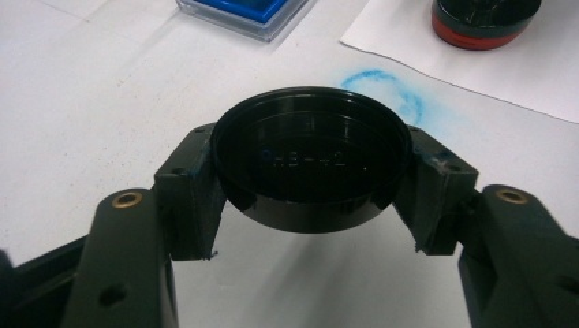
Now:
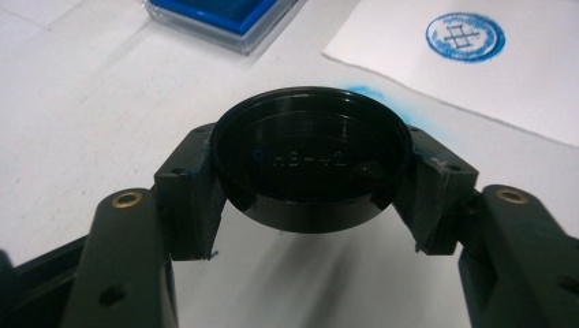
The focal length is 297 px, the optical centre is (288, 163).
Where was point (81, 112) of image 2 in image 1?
[118, 95]
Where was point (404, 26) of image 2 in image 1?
[419, 14]
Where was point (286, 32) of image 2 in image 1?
[305, 20]
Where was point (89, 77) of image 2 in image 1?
[124, 63]
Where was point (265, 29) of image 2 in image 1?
[286, 18]
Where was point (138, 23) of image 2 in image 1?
[168, 14]
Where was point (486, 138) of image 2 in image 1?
[495, 118]
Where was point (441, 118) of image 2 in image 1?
[452, 99]
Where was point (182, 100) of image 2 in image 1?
[209, 83]
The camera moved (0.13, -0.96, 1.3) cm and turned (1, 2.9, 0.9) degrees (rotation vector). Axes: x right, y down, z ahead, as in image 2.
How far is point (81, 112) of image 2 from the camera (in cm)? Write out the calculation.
In image 1: (118, 95)
Lens distortion: small
Corrected for the turn = (118, 95) rotated by (-1, -2.9, -0.9) degrees = (97, 101)
Shift in x = 97 − 81 = 16 px
Pixels from centre = 97 − 288 = -191 px
Depth = (focal length × move right − pixels from centre × move ahead) / shift = (297 × 0.13 − (-191) × 1.3) / 16 = (38.61 − (-248.3)) / 16 = 286.91 / 16 = 17.9 cm
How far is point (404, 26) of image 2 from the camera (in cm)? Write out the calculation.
In image 1: (419, 14)
Lens distortion: small
Corrected for the turn = (419, 14) rotated by (-1, -2.9, -0.9) degrees = (398, 22)
Shift in x = 398 − 404 = -6 px, too small to triangulate
Estimated depth ≈ 18.1 cm
